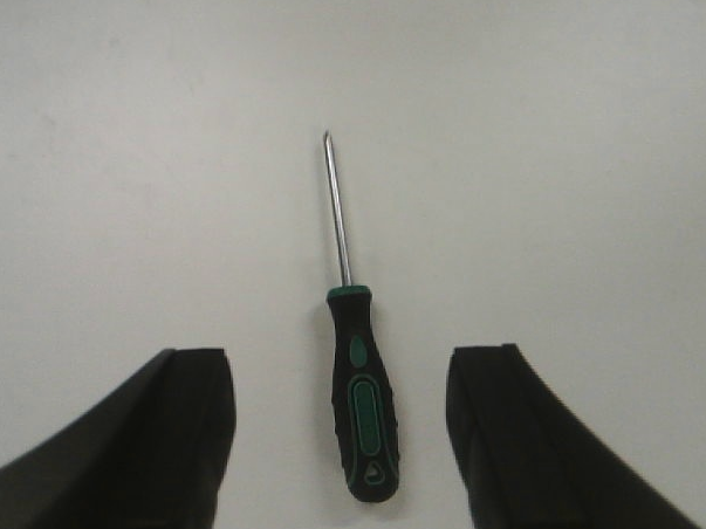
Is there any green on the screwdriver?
Yes, the screwdriver has green parts.
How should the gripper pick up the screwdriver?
Close the fingers on both sides of the thick handle rather than the thin metal shaft.
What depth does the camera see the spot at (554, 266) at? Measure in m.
0.348
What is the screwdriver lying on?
A plain, pale surface.
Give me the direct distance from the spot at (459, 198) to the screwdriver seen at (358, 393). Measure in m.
0.136
